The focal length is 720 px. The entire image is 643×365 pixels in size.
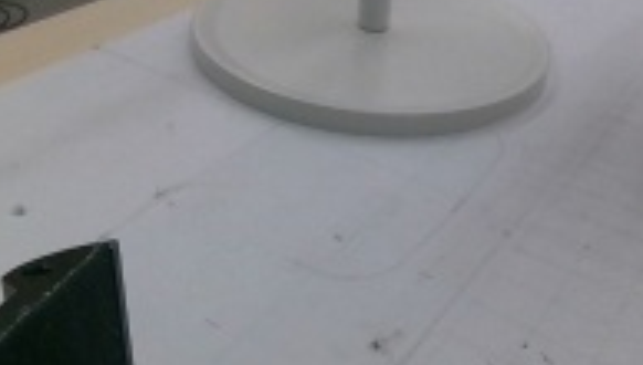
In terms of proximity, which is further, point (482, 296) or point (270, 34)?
point (270, 34)

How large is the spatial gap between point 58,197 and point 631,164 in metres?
0.266

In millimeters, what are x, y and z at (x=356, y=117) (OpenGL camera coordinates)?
(18, 31, -353)

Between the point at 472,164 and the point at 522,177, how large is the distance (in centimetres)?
2.4

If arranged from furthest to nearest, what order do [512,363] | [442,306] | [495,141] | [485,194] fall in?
[495,141], [485,194], [442,306], [512,363]

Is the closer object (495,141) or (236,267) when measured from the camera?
(236,267)

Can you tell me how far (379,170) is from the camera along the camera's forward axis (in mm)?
333

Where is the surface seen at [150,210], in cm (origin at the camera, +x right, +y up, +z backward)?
(-6.9, -1.2, -30.1)

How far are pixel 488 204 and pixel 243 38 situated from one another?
17.3 cm

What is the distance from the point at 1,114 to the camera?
0.355m

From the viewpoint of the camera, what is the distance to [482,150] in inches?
13.81

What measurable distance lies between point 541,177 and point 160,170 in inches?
6.88

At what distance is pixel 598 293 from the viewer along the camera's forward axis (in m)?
0.270

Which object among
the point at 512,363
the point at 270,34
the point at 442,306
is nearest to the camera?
the point at 512,363

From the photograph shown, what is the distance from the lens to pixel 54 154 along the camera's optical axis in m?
0.330

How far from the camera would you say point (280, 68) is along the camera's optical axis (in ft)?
1.257

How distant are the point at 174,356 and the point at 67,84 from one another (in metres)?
0.198

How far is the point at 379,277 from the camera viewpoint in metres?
0.274

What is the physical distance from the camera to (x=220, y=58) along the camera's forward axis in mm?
387

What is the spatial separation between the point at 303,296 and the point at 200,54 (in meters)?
0.183

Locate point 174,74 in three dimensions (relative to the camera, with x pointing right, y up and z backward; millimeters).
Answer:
(-78, 57, -399)

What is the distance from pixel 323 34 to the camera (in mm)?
420

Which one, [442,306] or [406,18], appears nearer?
[442,306]
